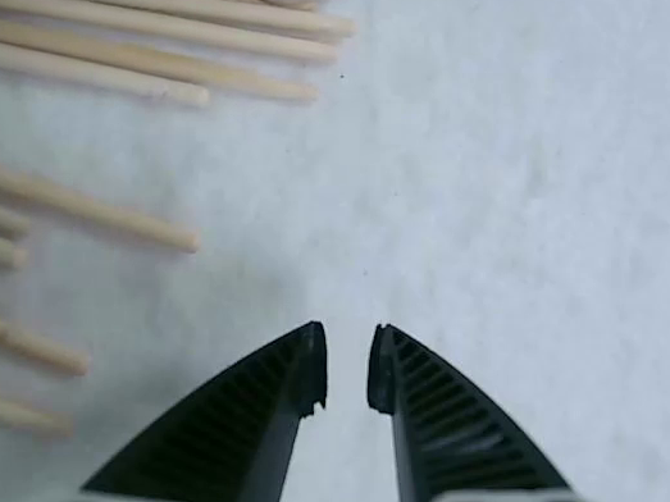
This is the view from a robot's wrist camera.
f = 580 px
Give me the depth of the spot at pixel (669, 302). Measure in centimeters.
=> ~25.8 cm
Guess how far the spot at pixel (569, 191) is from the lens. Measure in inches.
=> ~9.8 in
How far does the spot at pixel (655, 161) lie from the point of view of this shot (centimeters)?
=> ~26.7 cm
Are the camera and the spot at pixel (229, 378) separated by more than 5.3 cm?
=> Yes
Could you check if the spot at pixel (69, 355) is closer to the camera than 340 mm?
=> Yes
